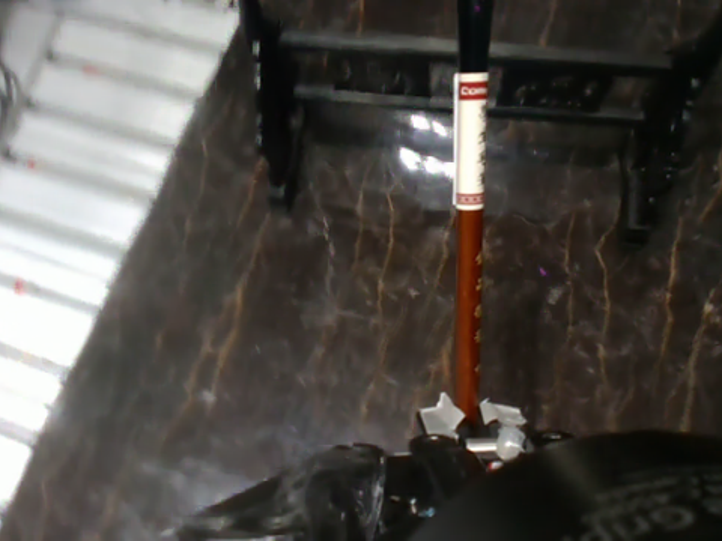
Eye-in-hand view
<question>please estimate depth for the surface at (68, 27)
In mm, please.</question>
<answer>566 mm</answer>
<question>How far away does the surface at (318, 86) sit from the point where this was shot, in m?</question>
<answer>0.434 m</answer>
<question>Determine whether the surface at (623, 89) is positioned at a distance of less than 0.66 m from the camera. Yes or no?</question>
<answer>yes</answer>
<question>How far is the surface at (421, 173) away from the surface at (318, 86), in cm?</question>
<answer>10.5 cm</answer>
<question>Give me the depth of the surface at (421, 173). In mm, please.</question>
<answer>494 mm</answer>
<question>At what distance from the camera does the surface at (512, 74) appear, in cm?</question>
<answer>39.3 cm</answer>
